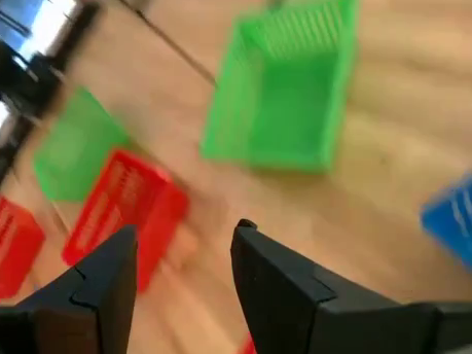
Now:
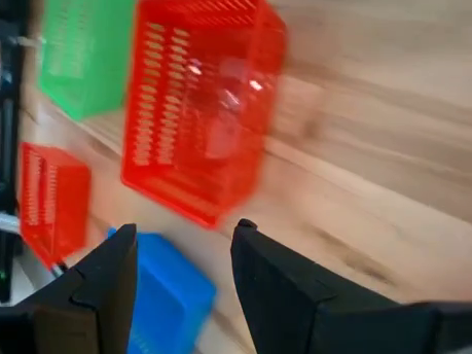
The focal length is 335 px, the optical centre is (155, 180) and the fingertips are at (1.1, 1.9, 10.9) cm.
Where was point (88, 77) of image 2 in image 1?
[71, 172]
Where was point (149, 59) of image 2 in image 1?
[112, 179]
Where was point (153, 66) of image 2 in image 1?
[113, 184]
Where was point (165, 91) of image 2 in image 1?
[114, 202]
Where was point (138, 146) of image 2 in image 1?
[84, 230]
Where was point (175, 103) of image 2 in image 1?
[119, 211]
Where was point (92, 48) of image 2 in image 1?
[79, 158]
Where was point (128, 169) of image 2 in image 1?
[70, 245]
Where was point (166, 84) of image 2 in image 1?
[116, 198]
